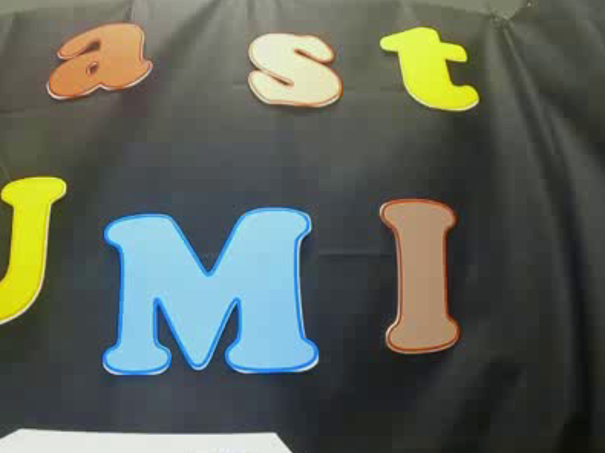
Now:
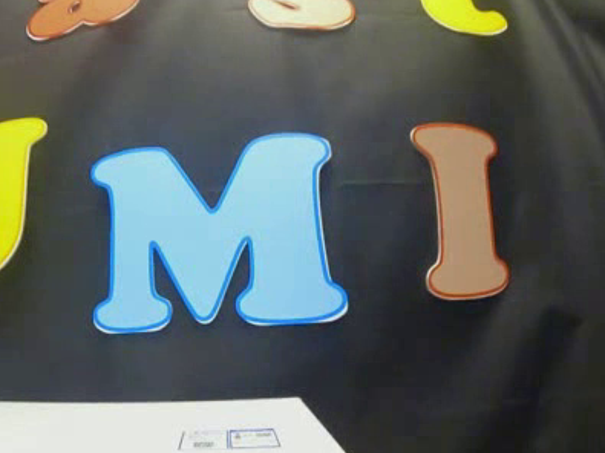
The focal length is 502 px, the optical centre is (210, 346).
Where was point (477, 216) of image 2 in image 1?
[433, 282]
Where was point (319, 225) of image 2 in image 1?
[298, 291]
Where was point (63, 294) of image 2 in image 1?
[77, 338]
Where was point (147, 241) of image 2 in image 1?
[152, 297]
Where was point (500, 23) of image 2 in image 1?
[472, 98]
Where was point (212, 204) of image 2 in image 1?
[208, 268]
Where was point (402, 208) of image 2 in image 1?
[369, 275]
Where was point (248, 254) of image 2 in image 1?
[237, 313]
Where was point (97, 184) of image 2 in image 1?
[109, 243]
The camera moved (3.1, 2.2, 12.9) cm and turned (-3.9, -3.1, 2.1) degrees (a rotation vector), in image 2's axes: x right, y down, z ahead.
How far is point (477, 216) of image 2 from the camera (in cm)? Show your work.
Match in image 1: (433, 282)
Lens distortion: too large to triangulate
Depth ≈ 64.5 cm
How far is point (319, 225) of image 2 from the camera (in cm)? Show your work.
Match in image 1: (298, 291)
Lens distortion: too large to triangulate
Depth ≈ 66.3 cm
